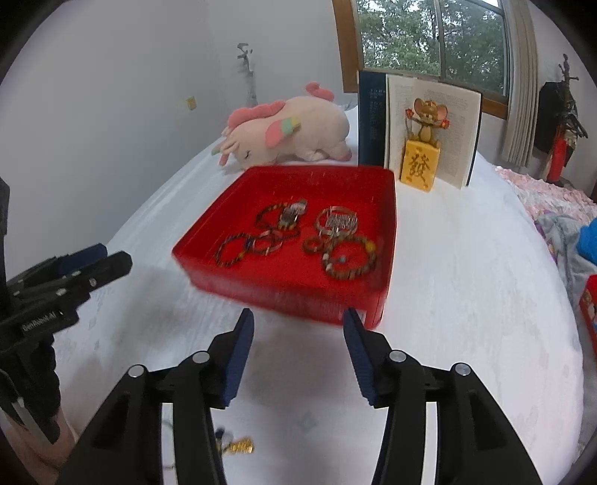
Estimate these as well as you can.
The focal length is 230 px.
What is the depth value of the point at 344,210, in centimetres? 35.3
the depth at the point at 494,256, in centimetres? 24.4
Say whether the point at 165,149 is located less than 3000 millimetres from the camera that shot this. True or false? true
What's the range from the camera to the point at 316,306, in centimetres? 21.0
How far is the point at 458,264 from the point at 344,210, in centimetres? 19.2
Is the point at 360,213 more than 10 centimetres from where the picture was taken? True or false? true
